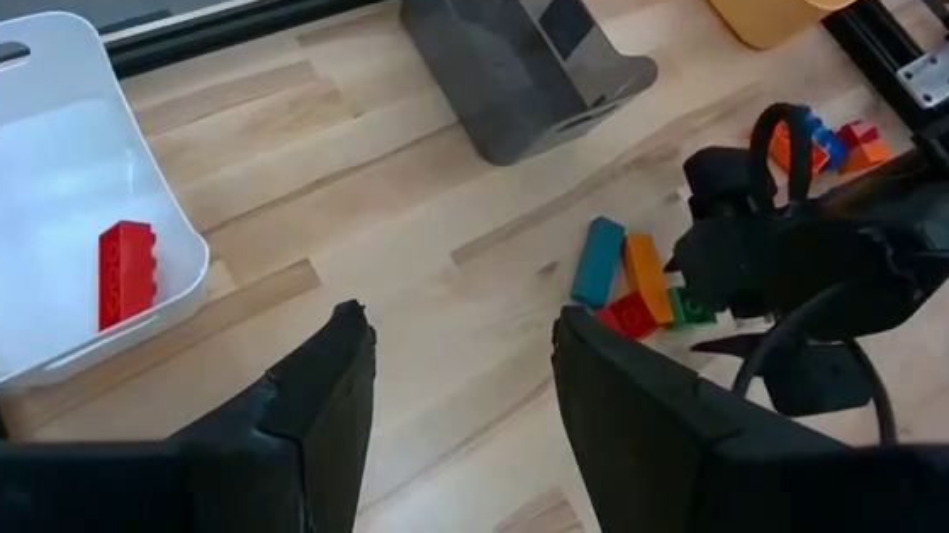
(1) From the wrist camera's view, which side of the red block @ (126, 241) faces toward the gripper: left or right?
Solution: right
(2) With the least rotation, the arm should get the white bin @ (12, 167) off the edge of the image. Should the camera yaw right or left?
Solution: right
